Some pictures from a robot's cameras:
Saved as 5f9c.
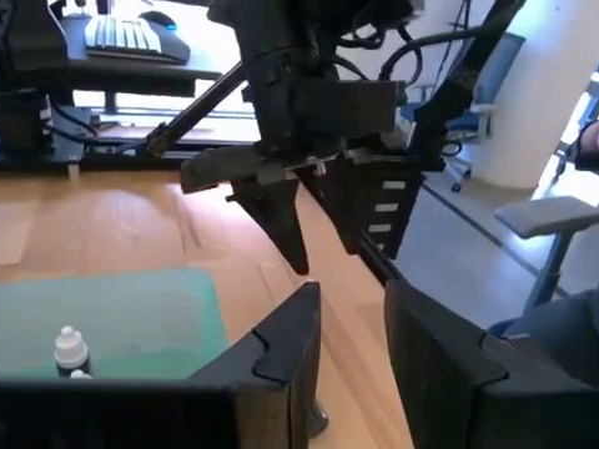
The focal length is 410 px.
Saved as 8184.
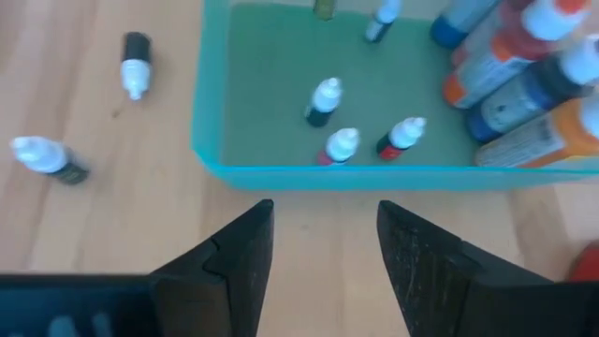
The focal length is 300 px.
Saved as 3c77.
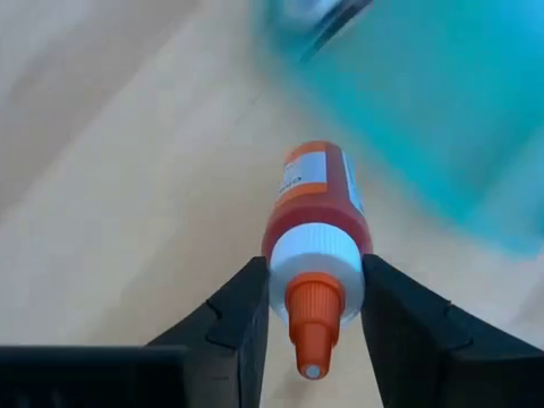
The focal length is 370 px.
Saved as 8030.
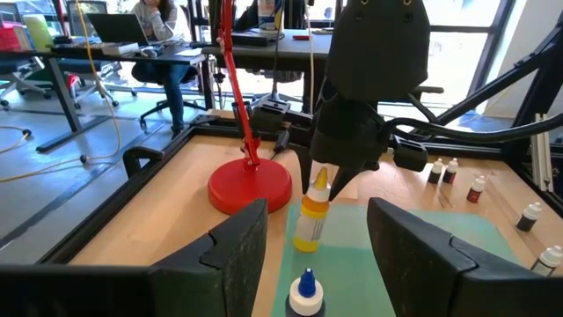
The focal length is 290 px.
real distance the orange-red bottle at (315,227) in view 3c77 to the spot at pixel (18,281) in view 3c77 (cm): 24
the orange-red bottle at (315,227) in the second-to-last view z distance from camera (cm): 10
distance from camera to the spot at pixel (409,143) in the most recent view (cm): 29
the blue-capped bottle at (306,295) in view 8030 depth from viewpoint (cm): 23
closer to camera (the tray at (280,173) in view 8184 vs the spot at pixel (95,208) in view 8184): tray at (280,173) in view 8184
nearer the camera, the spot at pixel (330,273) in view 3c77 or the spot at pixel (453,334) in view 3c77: spot at pixel (453,334) in view 3c77
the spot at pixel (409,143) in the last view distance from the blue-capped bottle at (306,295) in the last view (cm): 17
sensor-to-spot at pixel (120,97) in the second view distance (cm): 22
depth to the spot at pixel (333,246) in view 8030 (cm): 40
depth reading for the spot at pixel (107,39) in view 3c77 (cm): 25
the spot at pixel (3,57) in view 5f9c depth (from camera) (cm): 42
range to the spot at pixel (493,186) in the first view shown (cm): 303
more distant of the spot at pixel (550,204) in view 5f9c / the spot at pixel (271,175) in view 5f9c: spot at pixel (550,204) in view 5f9c
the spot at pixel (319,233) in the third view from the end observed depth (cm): 21
